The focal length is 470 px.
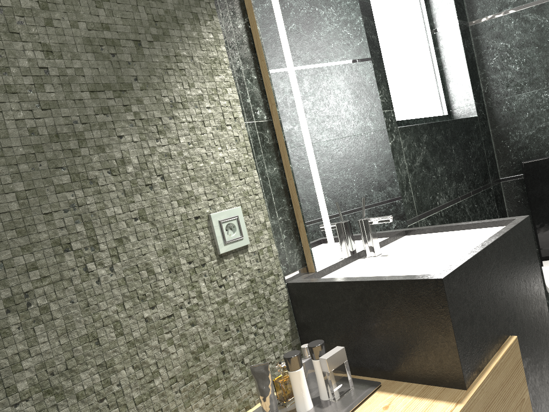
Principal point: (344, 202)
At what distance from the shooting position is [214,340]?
1.41m

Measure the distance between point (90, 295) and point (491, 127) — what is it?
2.86 metres

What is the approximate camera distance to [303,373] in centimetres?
138

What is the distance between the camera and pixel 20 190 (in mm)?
1072

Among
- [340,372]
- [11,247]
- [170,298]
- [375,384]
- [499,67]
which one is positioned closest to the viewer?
[11,247]

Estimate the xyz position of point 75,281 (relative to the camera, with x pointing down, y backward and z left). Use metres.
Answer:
(0.19, -1.14, 0.65)

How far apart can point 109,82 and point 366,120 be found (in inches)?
43.9

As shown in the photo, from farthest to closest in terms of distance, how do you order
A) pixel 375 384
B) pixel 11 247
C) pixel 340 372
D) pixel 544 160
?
1. pixel 340 372
2. pixel 544 160
3. pixel 375 384
4. pixel 11 247

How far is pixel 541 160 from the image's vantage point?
304 centimetres

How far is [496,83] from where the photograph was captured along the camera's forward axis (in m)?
3.29

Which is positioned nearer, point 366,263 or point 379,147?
point 366,263

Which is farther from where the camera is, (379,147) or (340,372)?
(340,372)

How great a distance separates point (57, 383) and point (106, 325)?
0.16m

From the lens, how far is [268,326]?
1.58 meters

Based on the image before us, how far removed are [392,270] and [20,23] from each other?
4.66ft

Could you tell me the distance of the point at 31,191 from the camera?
109 cm

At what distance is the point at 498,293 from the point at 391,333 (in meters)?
0.41

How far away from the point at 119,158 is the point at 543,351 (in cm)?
164

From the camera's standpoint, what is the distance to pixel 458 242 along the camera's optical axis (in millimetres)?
2050

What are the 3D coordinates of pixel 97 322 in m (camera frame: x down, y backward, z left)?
(0.30, -1.16, 0.61)

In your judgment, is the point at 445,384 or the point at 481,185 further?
the point at 481,185

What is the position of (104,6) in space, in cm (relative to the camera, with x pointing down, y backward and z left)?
(-53, -128, 66)

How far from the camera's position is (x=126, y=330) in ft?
3.98
